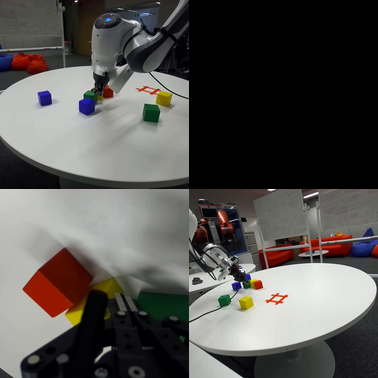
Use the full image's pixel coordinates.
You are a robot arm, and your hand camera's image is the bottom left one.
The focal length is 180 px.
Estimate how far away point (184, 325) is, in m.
0.114
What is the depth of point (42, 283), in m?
0.185
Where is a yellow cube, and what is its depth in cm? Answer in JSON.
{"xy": [109, 287], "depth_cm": 19.4}
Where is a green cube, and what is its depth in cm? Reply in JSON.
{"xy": [165, 304], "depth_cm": 17.4}
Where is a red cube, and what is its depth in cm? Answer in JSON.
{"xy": [57, 283], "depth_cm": 18.3}
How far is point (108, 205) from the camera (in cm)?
15.9
